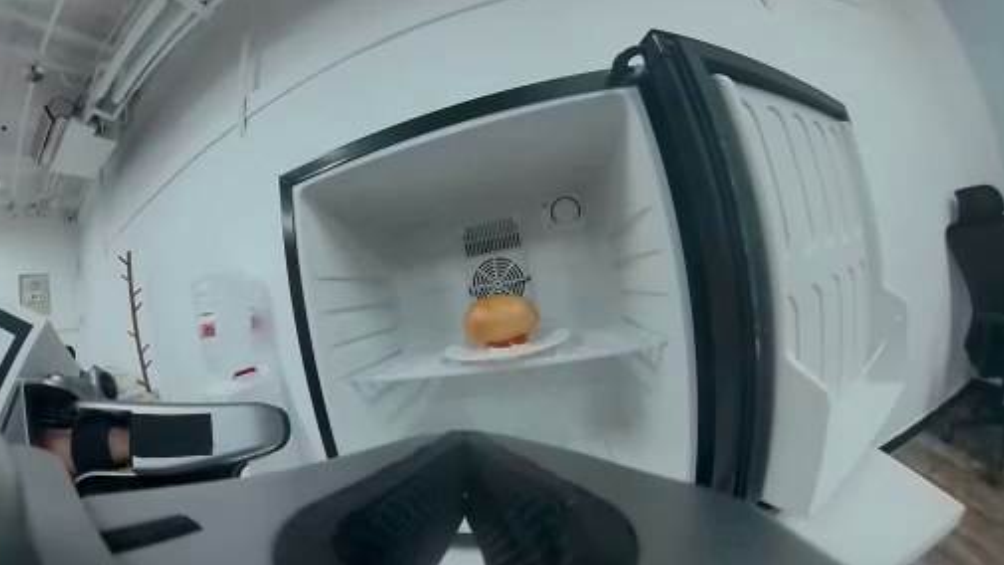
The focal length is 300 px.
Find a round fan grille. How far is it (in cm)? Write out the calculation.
Pixel: (498, 275)
Edge pixels: (474, 277), (529, 277)
Size in pixels = 529 - 474 = 55 px
Real size ≈ 8.7 cm
Distance from the camera = focal length · real size / size in pixels = 300 · 8.7 / 55 = 47.5 cm
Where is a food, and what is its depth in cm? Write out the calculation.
Pixel: (498, 321)
Edge pixels: (464, 321), (537, 321)
Size in pixels = 537 - 464 = 73 px
Real size ≈ 8.9 cm
Distance from the camera = focal length · real size / size in pixels = 300 · 8.9 / 73 = 36.6 cm
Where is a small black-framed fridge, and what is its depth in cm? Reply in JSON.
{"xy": [672, 201], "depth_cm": 22.3}
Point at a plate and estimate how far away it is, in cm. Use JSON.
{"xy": [470, 357], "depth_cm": 32.2}
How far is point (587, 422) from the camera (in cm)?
43.6
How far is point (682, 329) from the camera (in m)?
0.23
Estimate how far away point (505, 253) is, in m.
0.47
